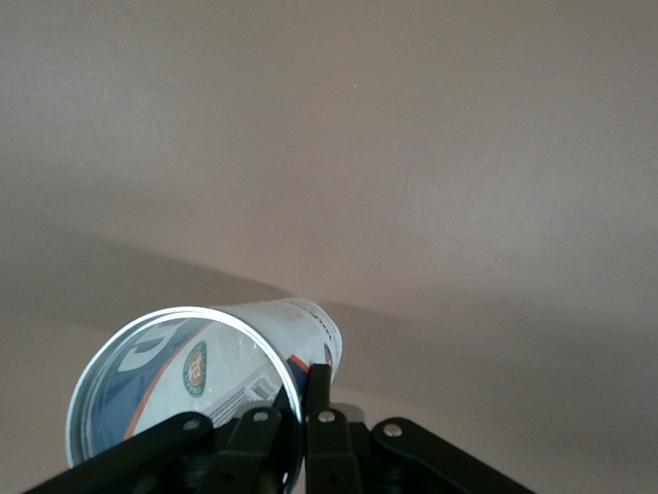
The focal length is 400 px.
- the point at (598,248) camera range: 0.373 m
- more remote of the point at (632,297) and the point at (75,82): the point at (632,297)
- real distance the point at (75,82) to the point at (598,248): 0.485 m
